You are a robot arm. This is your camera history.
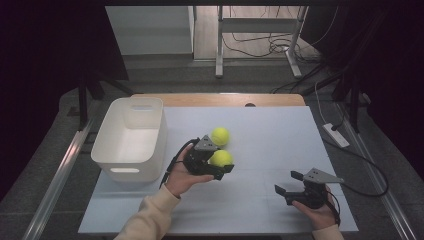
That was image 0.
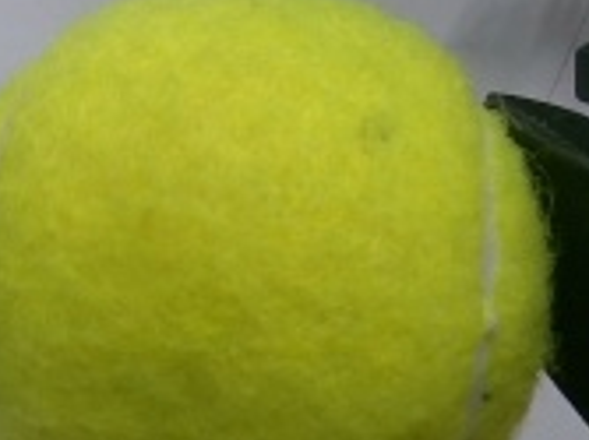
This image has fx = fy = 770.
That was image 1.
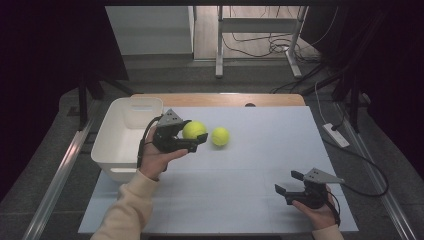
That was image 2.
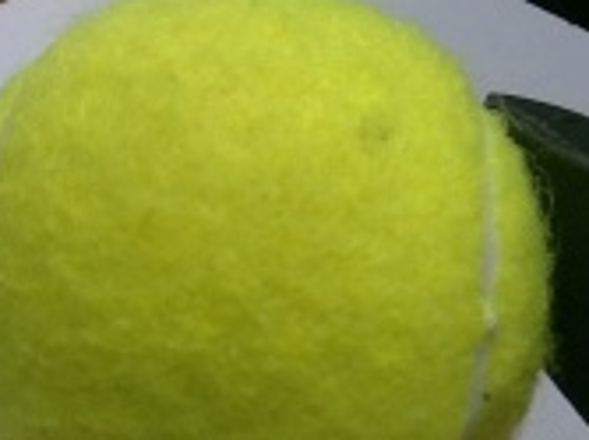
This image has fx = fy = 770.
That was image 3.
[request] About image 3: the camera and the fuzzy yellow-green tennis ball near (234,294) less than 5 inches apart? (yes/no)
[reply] Yes.
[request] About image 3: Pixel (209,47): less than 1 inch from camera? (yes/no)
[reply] No.
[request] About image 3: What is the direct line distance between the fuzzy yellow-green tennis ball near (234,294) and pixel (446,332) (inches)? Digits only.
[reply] 0.9
